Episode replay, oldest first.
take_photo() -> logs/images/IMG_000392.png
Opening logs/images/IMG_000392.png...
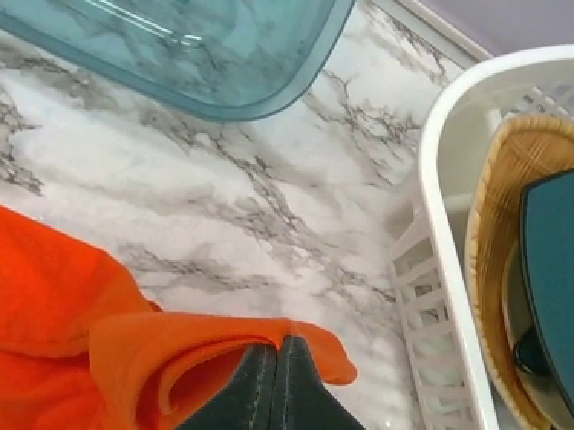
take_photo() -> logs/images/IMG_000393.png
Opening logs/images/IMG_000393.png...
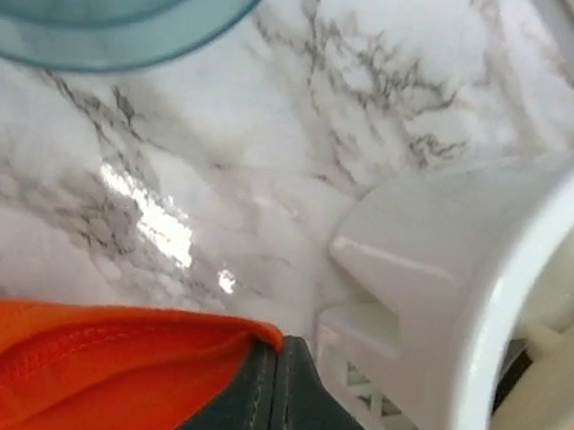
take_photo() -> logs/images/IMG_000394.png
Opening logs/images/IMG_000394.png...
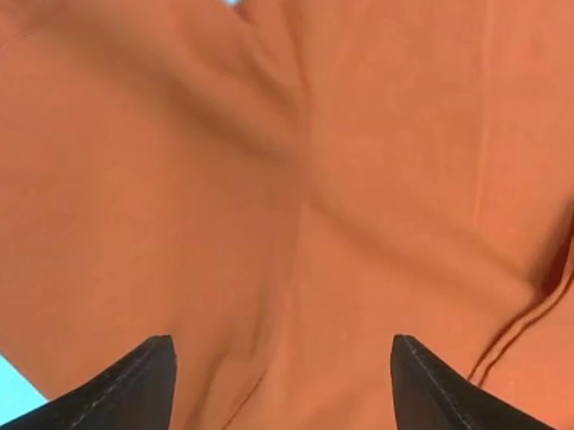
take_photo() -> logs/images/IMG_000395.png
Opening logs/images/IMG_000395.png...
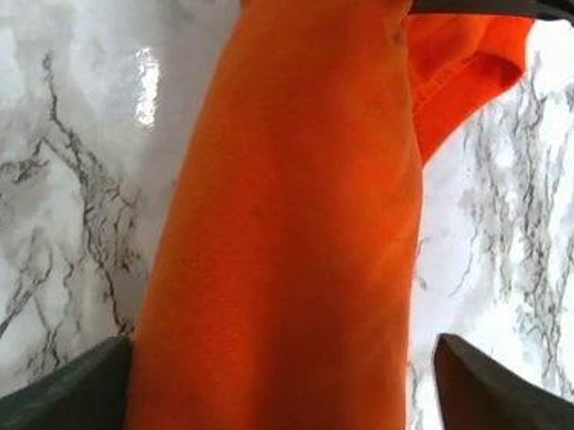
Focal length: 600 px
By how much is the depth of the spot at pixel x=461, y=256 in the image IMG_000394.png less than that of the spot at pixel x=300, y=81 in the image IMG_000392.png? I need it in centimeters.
22.3 cm

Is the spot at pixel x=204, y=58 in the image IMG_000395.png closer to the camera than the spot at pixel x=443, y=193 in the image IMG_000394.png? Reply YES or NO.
YES

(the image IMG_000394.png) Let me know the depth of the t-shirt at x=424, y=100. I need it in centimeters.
22.8 cm

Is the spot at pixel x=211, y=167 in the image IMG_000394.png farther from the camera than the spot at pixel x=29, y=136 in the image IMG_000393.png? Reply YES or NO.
NO

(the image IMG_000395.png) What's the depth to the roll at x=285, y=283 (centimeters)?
13.6 cm

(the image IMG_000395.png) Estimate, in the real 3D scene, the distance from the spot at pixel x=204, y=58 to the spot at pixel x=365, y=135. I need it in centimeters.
7.9 cm

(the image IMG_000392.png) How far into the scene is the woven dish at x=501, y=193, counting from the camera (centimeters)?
40.9 cm

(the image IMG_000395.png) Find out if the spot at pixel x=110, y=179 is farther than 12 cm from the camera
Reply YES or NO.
YES

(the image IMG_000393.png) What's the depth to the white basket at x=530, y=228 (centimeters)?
15.3 cm

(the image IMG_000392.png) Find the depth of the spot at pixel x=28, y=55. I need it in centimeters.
50.9 cm

